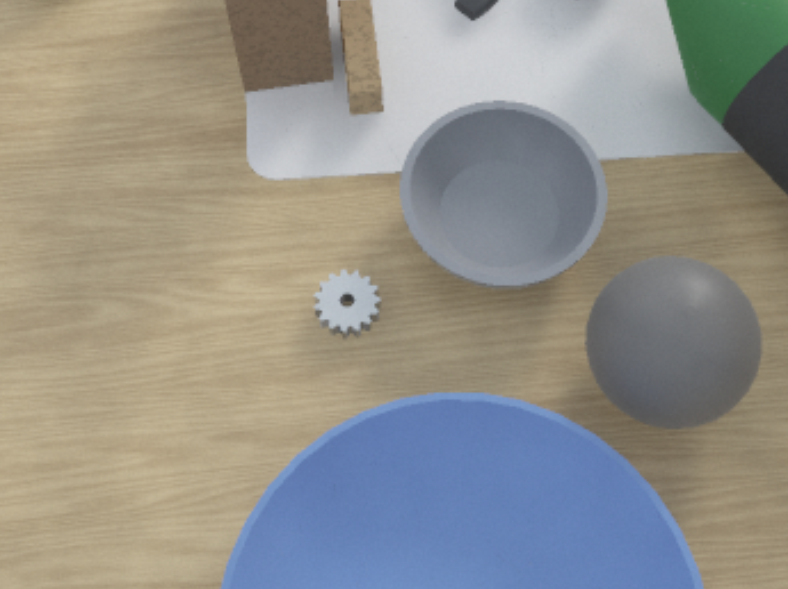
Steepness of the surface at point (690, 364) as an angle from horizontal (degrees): 34
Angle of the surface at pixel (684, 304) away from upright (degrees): 84
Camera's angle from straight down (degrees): 22
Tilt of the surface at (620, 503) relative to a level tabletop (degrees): 50
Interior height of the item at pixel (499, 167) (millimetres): 23
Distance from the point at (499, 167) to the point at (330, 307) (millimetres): 100
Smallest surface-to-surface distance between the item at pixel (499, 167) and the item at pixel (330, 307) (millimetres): 25
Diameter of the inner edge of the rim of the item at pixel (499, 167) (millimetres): 79
